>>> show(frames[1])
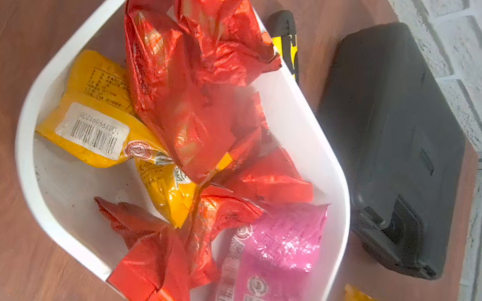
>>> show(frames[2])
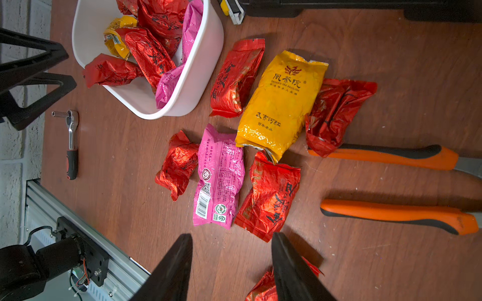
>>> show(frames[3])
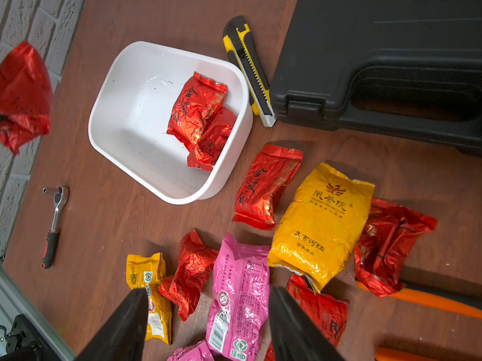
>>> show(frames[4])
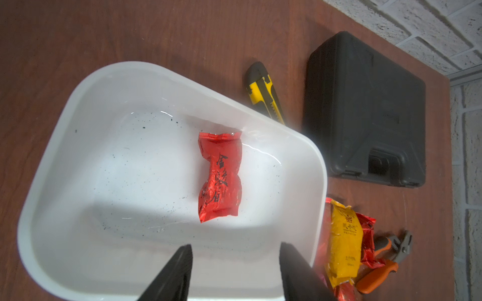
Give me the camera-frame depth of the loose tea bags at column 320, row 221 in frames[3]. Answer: Close to 8.6 inches.
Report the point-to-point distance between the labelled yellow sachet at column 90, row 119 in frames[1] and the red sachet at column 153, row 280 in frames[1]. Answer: Around 3.2 inches.
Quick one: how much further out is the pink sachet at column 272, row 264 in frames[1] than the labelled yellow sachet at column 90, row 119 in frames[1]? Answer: Just about 3.6 inches.
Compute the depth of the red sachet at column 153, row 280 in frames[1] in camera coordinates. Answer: Roughly 5.7 inches.
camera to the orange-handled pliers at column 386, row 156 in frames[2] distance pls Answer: The camera is 5.9 inches from the orange-handled pliers at column 386, row 156 in frames[2].
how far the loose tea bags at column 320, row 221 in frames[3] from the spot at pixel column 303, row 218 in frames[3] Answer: Straight line: 0.6 inches.
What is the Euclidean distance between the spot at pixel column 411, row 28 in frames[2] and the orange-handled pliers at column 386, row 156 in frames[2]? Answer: Close to 4.4 inches.
